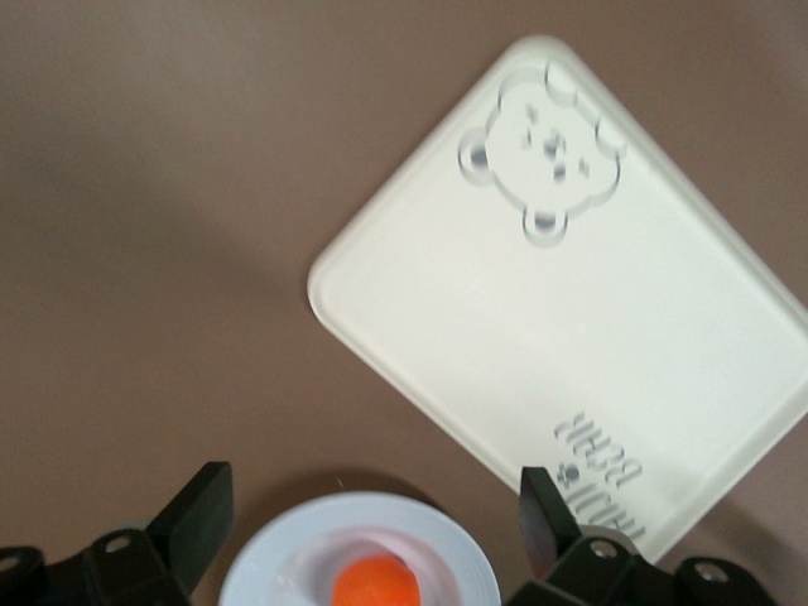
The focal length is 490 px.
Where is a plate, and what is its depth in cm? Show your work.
Position in the image: (279, 561)
Edge pixels: (244, 548), (480, 548)
Apparent size = 480 - 244 = 236 px
Physical size ≈ 18.3 cm
Distance = focal length * physical size / apparent size = 490 * 18.3 / 236 = 38.0 cm
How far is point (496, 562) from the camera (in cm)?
41.5
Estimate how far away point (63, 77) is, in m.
0.340
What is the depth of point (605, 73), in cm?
36.7
